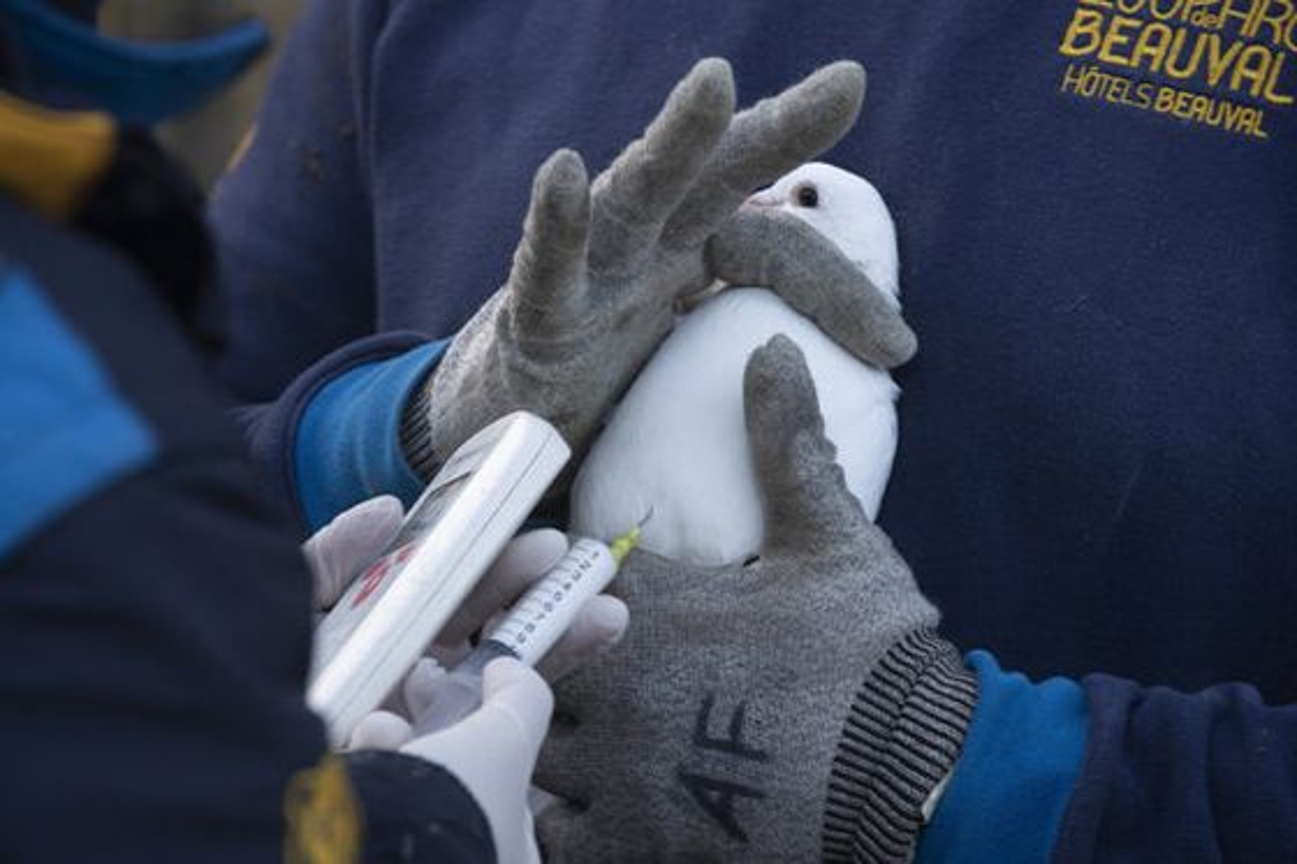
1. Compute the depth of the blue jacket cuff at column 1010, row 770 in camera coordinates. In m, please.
It's roughly 1.001 m from the lens.
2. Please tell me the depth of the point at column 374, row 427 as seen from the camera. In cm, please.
I'd say 111.9 cm.
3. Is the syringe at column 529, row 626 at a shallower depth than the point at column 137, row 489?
no
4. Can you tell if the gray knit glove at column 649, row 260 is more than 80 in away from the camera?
no
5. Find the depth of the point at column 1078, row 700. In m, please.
About 1.021 m from the camera.
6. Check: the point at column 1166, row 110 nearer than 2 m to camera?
yes
